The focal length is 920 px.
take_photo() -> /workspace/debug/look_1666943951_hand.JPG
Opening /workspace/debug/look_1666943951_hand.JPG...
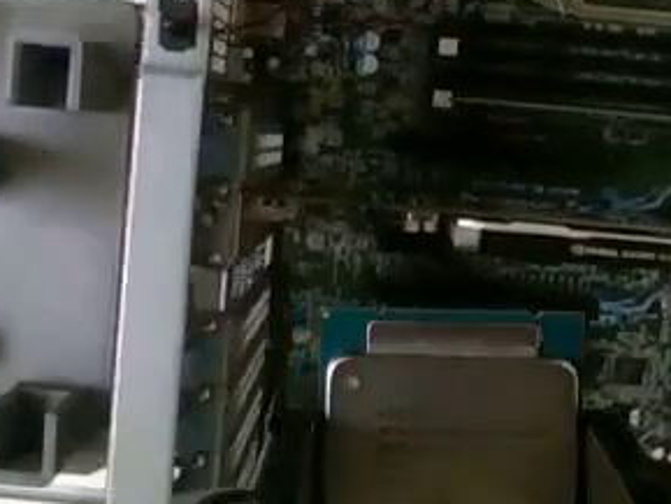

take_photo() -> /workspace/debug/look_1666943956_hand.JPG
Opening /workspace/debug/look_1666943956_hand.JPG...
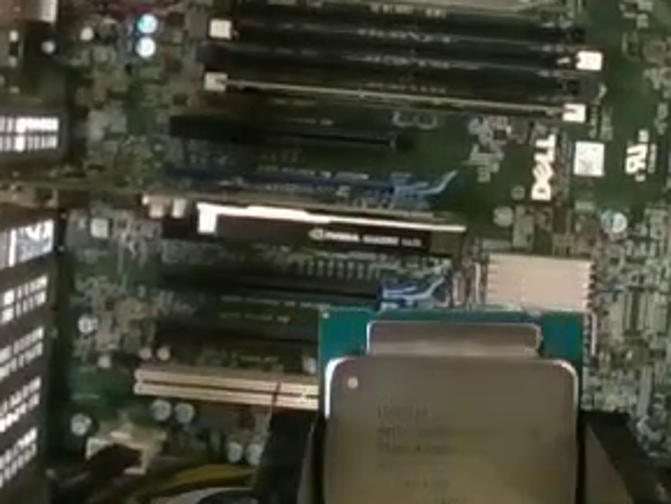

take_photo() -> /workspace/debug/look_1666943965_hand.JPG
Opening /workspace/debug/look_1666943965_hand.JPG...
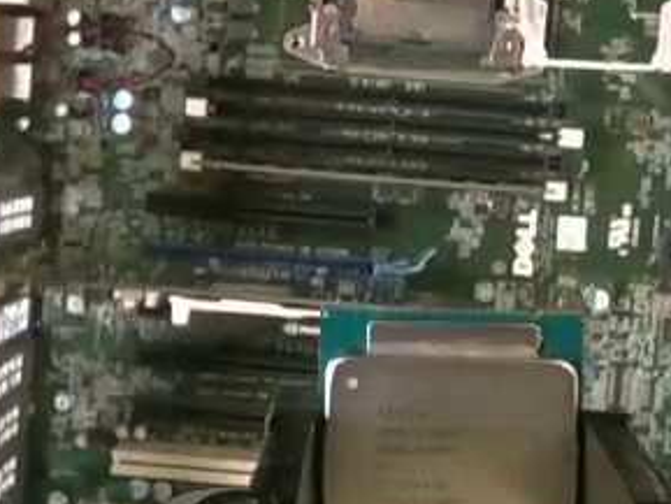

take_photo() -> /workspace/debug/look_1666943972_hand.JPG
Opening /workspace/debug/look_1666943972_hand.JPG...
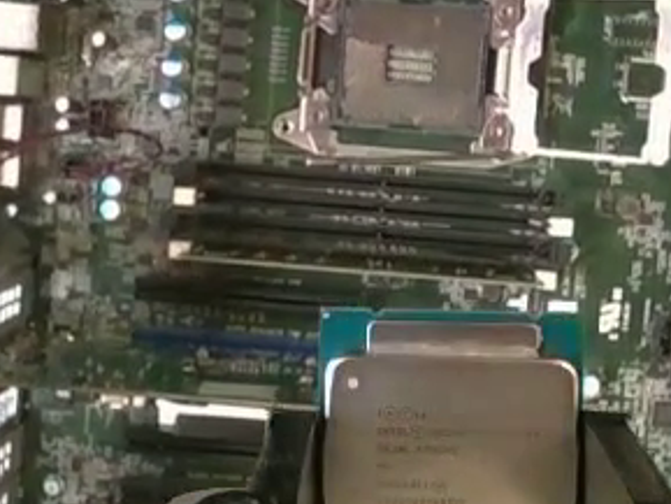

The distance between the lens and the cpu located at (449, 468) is 15.9 cm.
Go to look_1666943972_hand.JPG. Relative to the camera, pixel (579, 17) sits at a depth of 34.8 cm.
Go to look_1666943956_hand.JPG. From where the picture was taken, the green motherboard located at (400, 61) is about 36.1 cm away.
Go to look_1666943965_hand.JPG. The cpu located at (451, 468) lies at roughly 16.1 cm from the camera.
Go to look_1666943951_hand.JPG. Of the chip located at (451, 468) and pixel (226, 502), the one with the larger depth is the chip located at (451, 468).
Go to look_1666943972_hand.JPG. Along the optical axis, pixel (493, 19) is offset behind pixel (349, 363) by 18.7 cm.
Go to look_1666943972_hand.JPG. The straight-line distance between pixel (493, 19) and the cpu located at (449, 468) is 23.0 cm.
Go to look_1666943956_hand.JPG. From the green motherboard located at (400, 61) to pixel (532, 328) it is 21.6 cm.
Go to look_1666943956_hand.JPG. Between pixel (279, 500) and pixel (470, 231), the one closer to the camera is pixel (279, 500).
